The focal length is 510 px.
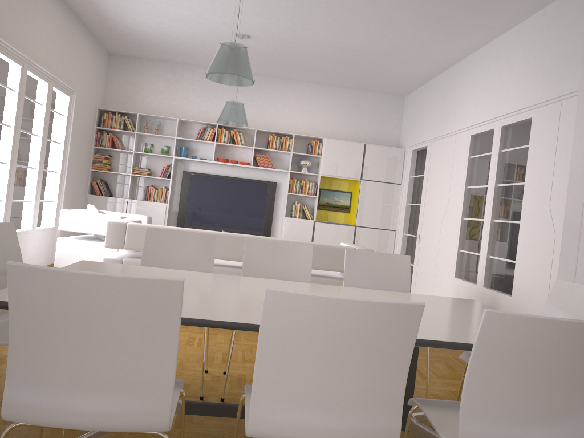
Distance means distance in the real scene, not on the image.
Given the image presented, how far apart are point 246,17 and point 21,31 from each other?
256 centimetres

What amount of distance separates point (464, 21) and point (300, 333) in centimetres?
529

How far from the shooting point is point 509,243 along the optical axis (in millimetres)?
5388

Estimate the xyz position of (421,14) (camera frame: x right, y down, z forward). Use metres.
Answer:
(1.45, -2.17, 5.67)

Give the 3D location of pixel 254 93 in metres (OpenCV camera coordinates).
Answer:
(-0.67, -2.08, 9.13)

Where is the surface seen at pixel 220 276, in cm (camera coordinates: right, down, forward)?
(-41, 39, 292)

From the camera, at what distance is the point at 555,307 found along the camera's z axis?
111 inches

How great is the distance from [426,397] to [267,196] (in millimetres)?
6194

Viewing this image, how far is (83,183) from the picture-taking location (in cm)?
820

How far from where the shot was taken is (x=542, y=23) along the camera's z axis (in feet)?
17.0

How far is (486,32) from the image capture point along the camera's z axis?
596 centimetres

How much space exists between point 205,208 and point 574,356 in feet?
25.4

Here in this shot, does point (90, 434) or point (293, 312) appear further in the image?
point (90, 434)

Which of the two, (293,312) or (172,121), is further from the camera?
(172,121)

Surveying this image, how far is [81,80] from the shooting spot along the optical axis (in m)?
7.54

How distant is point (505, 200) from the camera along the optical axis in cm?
557

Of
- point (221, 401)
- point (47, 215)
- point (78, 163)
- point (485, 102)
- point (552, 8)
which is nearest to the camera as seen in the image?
point (221, 401)

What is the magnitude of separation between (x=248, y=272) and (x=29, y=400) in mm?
2026

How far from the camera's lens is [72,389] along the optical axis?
4.69 ft

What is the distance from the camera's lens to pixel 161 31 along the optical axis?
24.0ft

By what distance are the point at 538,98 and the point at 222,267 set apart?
3.58 metres

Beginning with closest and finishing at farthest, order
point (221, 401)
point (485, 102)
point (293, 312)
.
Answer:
1. point (293, 312)
2. point (221, 401)
3. point (485, 102)
